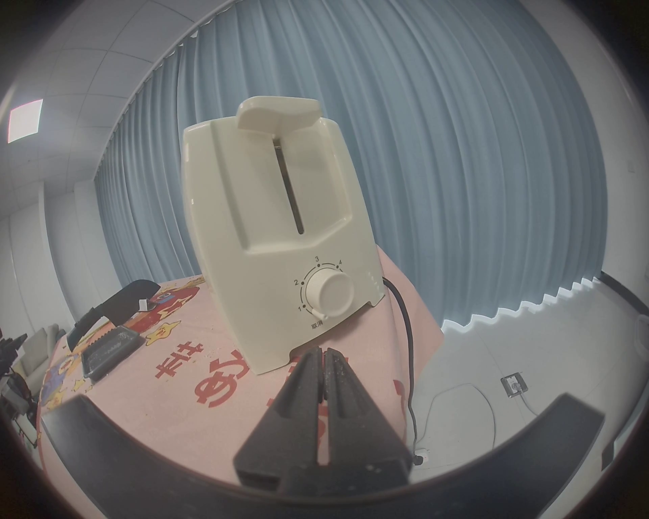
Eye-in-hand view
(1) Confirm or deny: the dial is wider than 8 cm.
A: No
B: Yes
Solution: A
